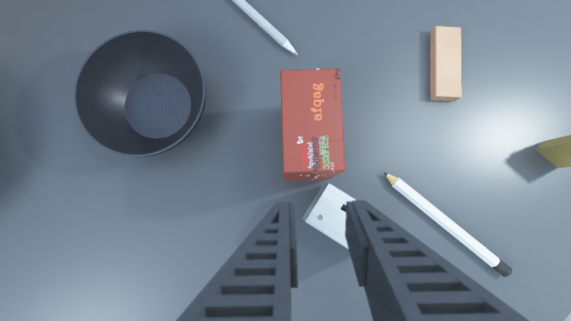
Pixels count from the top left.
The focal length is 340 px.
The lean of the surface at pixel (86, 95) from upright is 16°.
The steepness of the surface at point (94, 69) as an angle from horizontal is 75°.
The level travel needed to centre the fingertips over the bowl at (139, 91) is 17.3 centimeters.
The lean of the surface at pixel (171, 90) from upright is 90°.
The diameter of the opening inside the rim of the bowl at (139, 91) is 11.2 centimeters.
